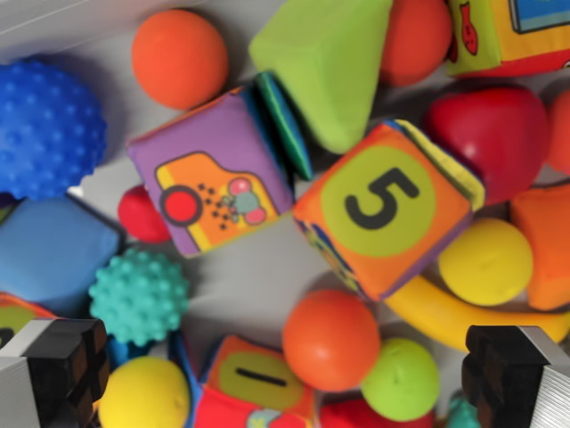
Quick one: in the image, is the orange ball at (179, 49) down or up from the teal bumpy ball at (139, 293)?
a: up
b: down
a

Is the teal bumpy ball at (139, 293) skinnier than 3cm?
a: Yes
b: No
b

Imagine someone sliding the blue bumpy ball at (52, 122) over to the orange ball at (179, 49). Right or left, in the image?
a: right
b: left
a

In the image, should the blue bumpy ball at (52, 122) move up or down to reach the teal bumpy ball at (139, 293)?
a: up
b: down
b

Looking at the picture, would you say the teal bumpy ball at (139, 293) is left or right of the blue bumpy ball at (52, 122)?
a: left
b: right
b

